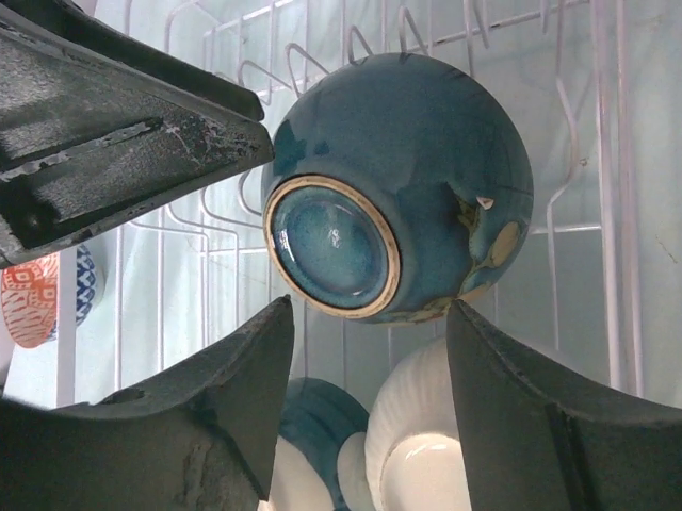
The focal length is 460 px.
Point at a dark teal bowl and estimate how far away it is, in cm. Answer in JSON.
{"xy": [399, 176], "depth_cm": 15.6}
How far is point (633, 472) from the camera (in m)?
0.050
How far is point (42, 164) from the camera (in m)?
0.126
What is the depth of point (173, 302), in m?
0.396
